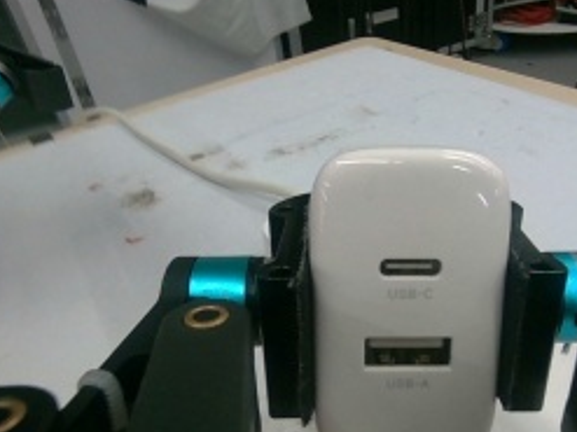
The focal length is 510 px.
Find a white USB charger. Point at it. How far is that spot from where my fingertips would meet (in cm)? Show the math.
Where the fingertips would meet: at (390, 292), depth ≈ 11.2 cm
White USB charger: at (407, 300), depth ≈ 9.1 cm
Forward = object depth − fingertip depth = 9.1 − 11.2 = -2.1 cm
Right of the fingertips ≈ 0.2 cm
Down from the fingertips ≈ 0.0 cm
Total distance = √(forward² + right² + down²) = √((-2.1)² + 0.2² + 0.0²) = 2.1 cm
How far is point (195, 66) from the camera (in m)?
2.001
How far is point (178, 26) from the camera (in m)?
1.902
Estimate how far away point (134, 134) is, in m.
0.474
